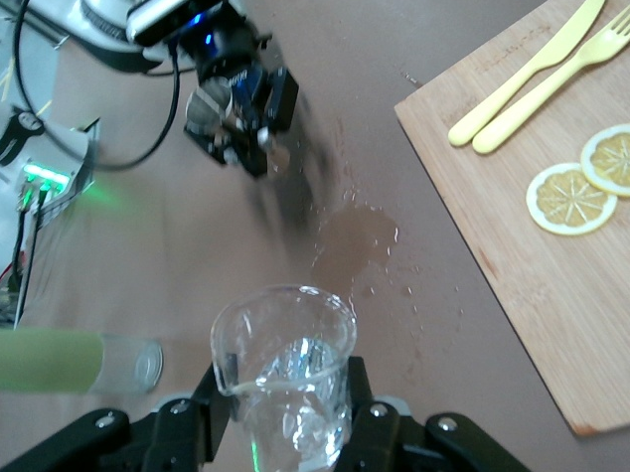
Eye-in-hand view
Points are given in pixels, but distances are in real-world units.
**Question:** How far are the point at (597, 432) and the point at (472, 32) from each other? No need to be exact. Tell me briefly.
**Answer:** I get 15 in.

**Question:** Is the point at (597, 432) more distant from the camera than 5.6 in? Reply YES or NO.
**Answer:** YES

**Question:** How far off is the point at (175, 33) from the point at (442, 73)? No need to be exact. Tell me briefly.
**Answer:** About 10 in.

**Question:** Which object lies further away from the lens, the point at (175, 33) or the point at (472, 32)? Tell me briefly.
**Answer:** It would be the point at (472, 32).

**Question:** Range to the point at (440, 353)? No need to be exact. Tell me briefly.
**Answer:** Around 13 in.

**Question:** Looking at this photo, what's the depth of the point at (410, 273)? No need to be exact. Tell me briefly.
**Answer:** I'd say 14 in.

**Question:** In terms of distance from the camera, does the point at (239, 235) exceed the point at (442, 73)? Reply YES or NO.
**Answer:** YES

